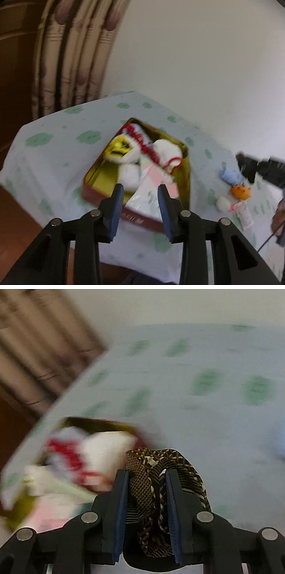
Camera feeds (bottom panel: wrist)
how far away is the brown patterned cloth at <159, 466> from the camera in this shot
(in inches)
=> about 4.5 inches
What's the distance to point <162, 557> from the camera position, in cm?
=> about 9.5 centimeters
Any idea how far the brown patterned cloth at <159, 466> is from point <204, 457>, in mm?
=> about 171 millimeters
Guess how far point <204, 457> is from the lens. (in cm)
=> about 27.0 centimeters
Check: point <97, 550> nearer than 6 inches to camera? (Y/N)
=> Y
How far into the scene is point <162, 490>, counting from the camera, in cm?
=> about 10.4 centimeters
